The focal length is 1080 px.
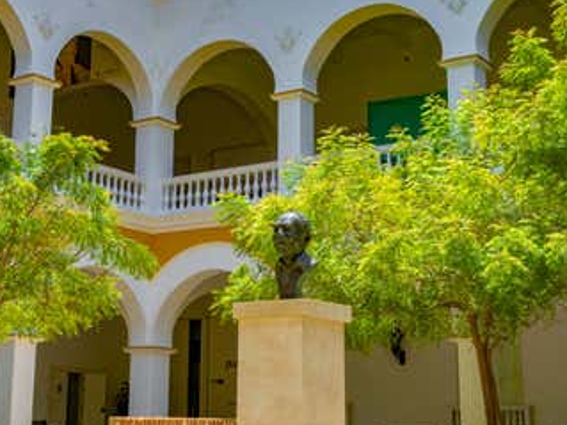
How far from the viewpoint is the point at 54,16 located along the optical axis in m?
16.5

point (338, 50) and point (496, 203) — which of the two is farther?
point (338, 50)

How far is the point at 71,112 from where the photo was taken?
22798 mm

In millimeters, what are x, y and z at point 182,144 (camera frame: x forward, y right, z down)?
(23758, -2253, -1502)

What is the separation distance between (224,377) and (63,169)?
12.2 meters

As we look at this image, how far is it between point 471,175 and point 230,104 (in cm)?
1236

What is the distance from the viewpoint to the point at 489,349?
12.6m

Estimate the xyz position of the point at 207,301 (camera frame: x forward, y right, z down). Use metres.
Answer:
(23.37, -1.66, 1.91)

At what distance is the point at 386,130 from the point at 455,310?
17.7 ft

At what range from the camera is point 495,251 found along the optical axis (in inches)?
419

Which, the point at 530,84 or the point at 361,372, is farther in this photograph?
the point at 361,372

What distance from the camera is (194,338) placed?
23012 millimetres

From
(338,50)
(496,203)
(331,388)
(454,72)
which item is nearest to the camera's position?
(331,388)

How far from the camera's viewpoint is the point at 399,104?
1795cm

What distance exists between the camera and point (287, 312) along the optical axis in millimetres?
7095

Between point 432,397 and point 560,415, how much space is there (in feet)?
7.72

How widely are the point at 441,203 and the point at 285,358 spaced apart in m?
4.94

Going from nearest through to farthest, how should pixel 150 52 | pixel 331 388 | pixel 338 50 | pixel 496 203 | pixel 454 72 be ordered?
pixel 331 388 < pixel 496 203 < pixel 454 72 < pixel 150 52 < pixel 338 50

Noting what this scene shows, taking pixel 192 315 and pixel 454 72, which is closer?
pixel 454 72

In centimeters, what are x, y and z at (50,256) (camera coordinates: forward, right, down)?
(1116, -243, 46)

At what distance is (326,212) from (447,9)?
195 inches

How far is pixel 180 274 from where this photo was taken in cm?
1716

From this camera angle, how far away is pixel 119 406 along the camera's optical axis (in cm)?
2252
